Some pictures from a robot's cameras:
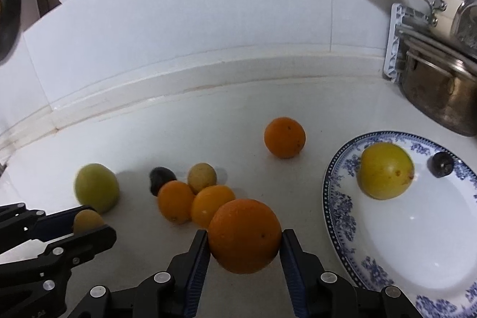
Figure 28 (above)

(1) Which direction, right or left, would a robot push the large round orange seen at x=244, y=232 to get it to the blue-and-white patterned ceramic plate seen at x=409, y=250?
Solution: right
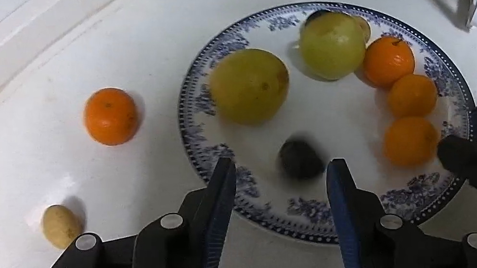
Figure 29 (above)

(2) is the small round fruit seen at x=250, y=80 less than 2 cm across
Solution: nope
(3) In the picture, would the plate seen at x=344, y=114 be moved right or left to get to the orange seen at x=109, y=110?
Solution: left
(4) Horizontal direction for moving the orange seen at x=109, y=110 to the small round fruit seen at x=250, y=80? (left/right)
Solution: right
